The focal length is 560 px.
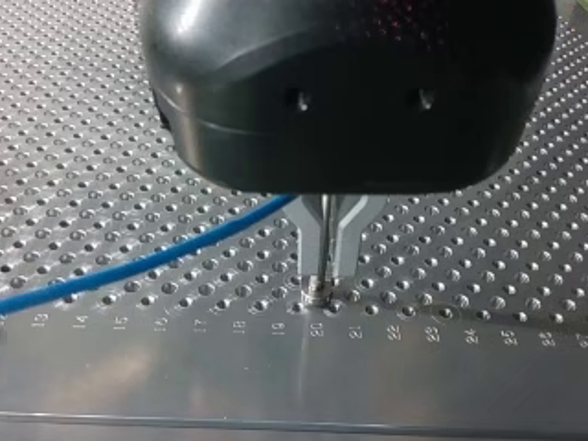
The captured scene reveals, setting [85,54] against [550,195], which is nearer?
[550,195]

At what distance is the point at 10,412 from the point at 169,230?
13.6cm

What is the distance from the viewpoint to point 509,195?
391 millimetres

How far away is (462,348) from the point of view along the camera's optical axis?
28.3 centimetres

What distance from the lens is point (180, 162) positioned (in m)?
0.394

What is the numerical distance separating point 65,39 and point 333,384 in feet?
1.476

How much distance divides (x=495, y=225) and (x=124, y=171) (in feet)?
0.818

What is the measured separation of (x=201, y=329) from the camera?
0.281 m

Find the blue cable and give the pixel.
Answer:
(118, 272)

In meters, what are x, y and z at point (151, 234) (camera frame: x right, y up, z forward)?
(-0.086, -0.008, 0.335)

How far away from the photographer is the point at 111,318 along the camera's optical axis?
0.927ft

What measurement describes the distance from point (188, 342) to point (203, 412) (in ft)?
0.131

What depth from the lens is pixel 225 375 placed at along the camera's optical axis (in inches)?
10.27

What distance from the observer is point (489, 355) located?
0.280 m

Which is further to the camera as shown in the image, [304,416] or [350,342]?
[350,342]

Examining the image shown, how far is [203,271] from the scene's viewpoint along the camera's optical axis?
1.028 ft

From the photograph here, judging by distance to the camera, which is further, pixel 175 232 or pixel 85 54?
pixel 85 54

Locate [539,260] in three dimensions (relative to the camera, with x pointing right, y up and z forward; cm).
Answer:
(14.8, -2.4, 33.9)
